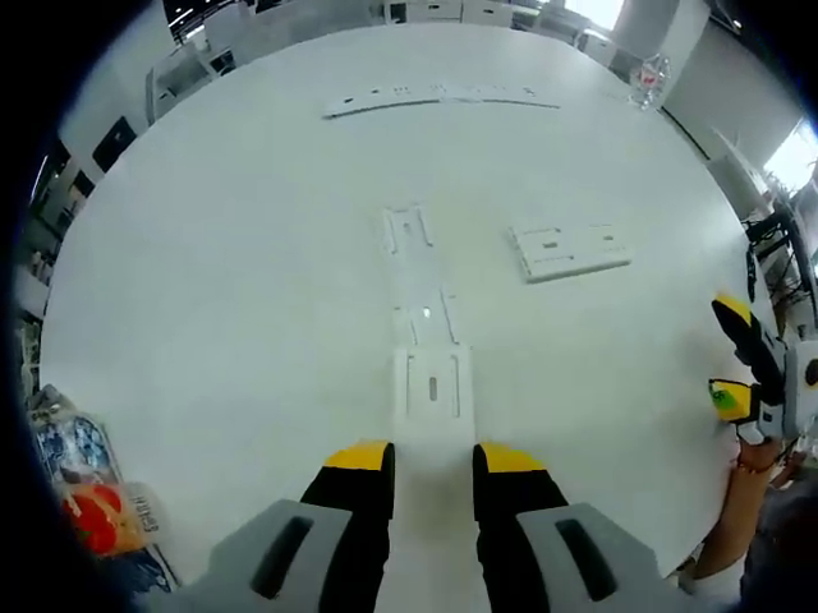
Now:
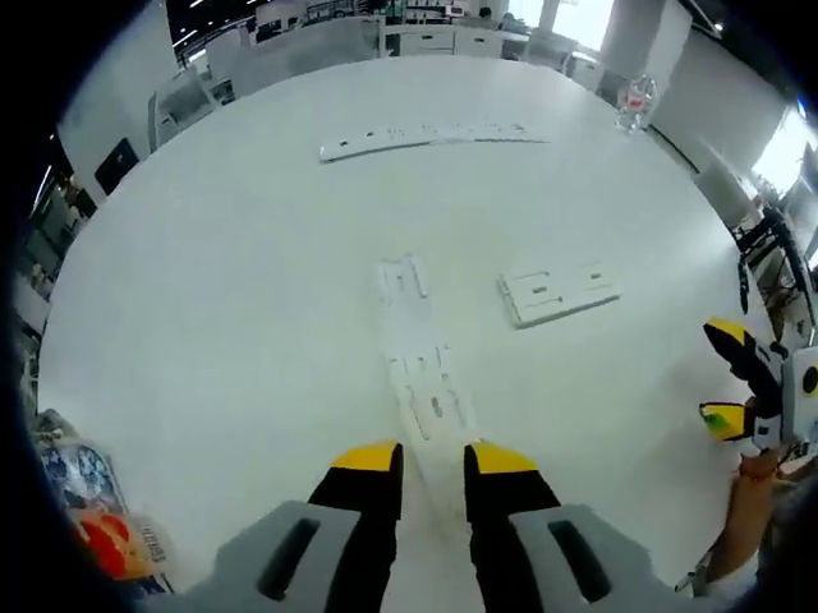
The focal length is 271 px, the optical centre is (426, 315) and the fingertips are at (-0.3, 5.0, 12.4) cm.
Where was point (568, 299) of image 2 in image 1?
[579, 258]
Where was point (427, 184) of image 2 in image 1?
[434, 140]
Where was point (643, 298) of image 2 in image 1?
[653, 265]
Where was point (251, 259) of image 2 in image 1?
[255, 214]
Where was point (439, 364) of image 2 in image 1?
[444, 314]
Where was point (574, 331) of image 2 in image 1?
[584, 293]
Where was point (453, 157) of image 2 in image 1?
[460, 116]
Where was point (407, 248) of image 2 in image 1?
[413, 198]
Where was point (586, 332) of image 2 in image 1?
[596, 292]
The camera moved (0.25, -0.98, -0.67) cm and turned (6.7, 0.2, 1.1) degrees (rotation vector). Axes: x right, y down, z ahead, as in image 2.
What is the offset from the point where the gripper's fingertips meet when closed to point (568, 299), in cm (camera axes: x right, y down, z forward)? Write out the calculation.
Match in image 1: (579, 258)
Lens distortion: too large to triangulate
Estimated depth ≈ 15.6 cm
Right of the camera ≈ 9.0 cm
Down from the camera ≈ -1.0 cm
From the fingertips = (right, down, depth) - fingertips = (9.0, -1.0, 15.6) - (-0.3, 5.0, 12.4) = (9.3, -6.0, 3.2) cm
Would the fingertips close on that exact spot? no
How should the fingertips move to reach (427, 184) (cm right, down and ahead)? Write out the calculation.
Match in image 1: (434, 140)
Lens distortion: too large to triangulate
Estimated depth ≈ 19.4 cm
Right of the camera ≈ 0.0 cm
Down from the camera ≈ -10.2 cm
From the fingertips = (right, down, depth) - fingertips = (0.0, -10.2, 19.4) - (-0.3, 5.0, 12.4) = (0.3, -15.2, 7.0) cm
Would the fingertips close on that exact spot? no
